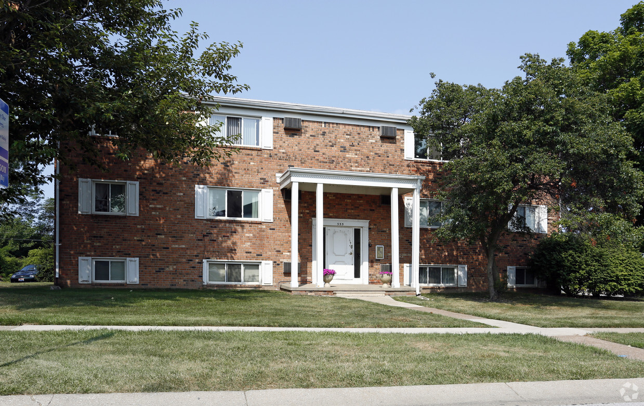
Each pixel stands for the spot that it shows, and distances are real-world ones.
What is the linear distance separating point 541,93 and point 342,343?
1025 centimetres

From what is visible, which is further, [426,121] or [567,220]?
[426,121]

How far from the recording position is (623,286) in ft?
63.1

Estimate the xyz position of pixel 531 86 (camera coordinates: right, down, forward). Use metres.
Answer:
(5.95, -3.31, 14.66)

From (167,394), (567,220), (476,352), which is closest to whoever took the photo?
(167,394)

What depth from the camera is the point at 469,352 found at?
24.2 feet

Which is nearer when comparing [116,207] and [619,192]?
[619,192]

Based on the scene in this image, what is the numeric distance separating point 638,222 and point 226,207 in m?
18.4

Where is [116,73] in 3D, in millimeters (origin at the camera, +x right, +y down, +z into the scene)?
(-5278, -3327, 13266)

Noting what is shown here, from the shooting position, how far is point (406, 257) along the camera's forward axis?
2000 cm

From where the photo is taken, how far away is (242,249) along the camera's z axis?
61.1ft

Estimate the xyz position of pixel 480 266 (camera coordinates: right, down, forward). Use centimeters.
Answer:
(646, 260, 2102)

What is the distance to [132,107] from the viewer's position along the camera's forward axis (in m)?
12.0

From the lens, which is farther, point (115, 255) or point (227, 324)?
point (115, 255)

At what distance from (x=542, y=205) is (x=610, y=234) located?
26.0ft

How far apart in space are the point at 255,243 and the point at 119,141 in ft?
22.3

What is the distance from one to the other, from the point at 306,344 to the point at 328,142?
501 inches

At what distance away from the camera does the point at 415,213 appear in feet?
60.7

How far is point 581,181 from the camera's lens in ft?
48.0

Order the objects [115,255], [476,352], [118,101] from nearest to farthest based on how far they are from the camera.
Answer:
[476,352], [118,101], [115,255]

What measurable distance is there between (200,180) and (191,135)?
487 centimetres

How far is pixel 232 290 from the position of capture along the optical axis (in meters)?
18.1

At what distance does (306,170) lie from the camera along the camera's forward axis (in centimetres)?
1727
